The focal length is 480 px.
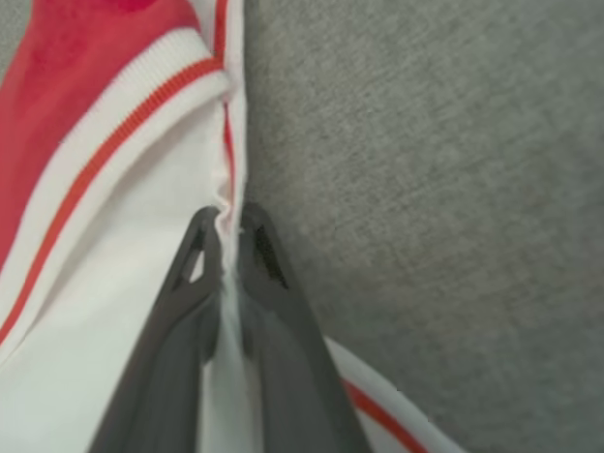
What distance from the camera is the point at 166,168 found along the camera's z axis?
9.9 centimetres

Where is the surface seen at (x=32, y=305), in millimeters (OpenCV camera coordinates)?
(-69, 21, 116)

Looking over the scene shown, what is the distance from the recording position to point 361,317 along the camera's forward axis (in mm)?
96

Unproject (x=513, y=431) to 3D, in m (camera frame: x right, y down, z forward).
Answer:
(0.034, 0.034, 0.090)

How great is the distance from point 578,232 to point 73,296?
104mm

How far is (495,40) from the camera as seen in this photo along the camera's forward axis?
0.271 ft

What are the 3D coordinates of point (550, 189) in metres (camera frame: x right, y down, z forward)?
(0.038, -0.006, 0.083)

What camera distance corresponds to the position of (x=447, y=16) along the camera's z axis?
0.09 m

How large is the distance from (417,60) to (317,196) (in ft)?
0.10

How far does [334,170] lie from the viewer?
0.10 m

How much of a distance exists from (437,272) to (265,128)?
0.140 ft

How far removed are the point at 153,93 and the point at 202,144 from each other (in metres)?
0.01

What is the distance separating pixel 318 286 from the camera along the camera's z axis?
9.9 centimetres

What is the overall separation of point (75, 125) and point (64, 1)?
0.03 m

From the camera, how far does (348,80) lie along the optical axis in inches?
3.62

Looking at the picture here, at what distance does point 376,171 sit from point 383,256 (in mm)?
16

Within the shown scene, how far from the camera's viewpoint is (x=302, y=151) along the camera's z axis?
0.318ft

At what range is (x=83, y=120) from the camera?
95mm
